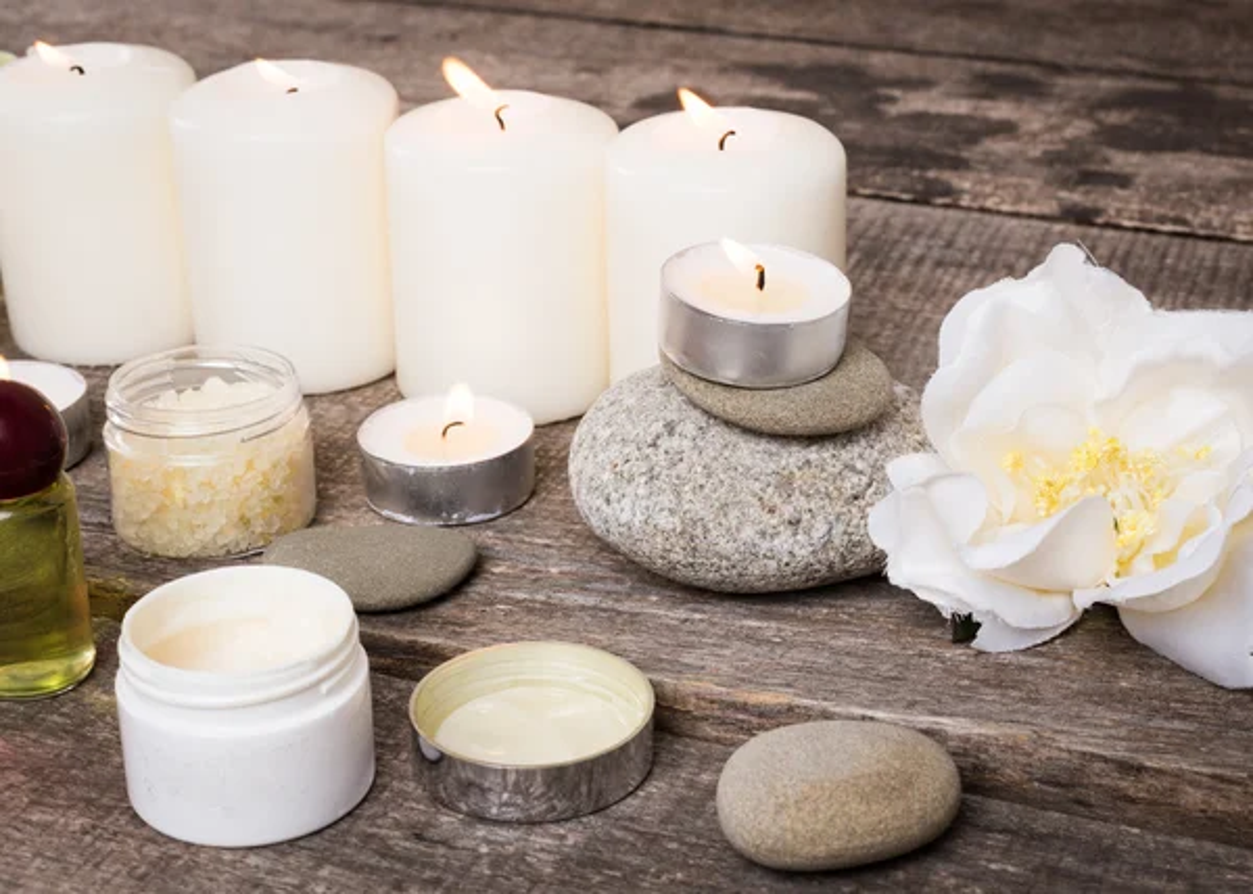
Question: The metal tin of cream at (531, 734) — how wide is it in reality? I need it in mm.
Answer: Around 46 mm across.

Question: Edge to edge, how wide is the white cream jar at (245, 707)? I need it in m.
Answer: Best guess: 0.047 m.

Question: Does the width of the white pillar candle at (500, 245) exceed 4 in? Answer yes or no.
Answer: No

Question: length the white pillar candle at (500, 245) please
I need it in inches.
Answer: Around 3.3 in long.

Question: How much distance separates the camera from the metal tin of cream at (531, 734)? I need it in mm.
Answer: Estimated at 567 mm.

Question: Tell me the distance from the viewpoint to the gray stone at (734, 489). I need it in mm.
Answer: I'd estimate 599 mm.

